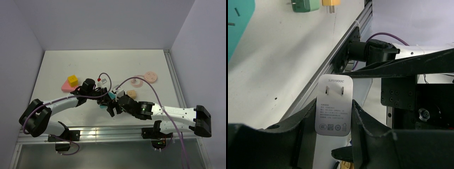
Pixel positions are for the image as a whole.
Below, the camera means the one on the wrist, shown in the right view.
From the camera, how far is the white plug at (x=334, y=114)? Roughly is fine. Roughly 5 inches.
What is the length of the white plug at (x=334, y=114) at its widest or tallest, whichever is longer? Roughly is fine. Roughly 2 inches.
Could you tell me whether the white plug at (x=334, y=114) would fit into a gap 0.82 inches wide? Nope.
